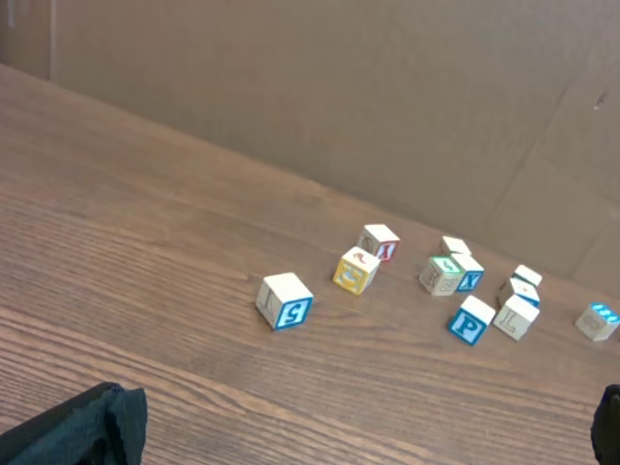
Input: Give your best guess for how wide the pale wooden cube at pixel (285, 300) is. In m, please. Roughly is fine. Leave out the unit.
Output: 0.04
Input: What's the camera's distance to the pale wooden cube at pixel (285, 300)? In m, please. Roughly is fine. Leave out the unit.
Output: 0.34
